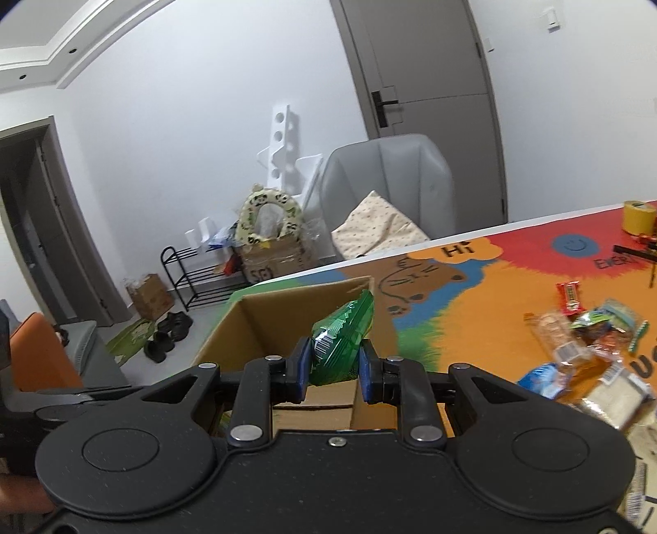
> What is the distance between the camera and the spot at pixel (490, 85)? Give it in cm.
148.6 cm.
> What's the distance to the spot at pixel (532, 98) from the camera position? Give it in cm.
111.2 cm.
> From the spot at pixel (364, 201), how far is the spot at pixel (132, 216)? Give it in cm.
197.9 cm.
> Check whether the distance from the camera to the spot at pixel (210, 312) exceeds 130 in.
No.
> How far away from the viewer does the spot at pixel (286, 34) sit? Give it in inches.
56.9 in.
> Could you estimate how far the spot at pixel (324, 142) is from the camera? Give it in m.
1.765 m.
